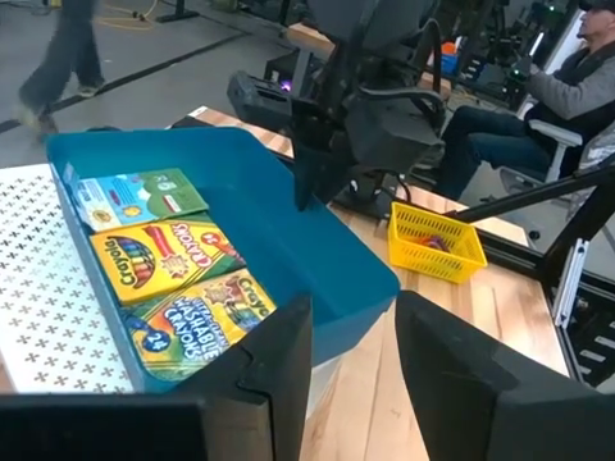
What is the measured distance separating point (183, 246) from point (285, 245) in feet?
0.314

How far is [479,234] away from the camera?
0.793 metres

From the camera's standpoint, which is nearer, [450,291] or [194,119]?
[450,291]

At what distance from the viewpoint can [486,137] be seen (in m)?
2.134

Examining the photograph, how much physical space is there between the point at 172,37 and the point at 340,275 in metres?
4.171

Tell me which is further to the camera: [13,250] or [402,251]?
[402,251]

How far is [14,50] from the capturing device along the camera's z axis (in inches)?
113.12

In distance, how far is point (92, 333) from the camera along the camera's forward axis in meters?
0.284

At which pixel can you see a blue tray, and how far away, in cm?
(291, 243), 38.6 cm

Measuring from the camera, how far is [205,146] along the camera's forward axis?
0.413 m

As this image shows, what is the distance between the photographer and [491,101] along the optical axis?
2.277 m

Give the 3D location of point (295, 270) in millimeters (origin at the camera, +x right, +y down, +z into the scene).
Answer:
(-11, 37, 378)

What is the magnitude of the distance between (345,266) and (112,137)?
0.231 metres

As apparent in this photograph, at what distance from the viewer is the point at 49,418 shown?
0.116 ft

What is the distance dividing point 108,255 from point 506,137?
223.0cm

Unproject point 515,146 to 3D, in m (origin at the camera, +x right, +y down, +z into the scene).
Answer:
(1.063, -0.428, 2.078)

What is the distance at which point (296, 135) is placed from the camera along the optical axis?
31.7cm

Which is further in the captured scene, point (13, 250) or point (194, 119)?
point (194, 119)
